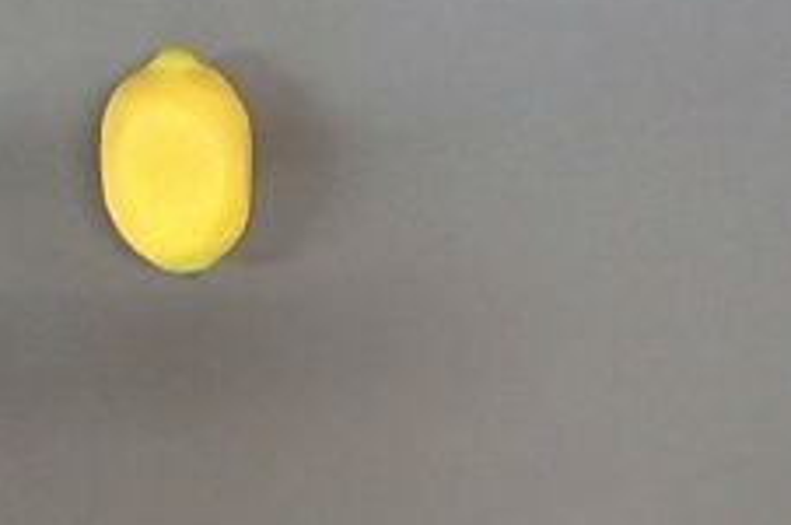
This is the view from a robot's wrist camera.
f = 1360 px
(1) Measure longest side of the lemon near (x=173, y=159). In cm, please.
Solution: Looks like 9.2 centimeters.
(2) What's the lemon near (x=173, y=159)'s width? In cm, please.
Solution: Somewhere near 6.0 centimeters.
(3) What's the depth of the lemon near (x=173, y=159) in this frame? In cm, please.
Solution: Depth: 52.9 centimeters.
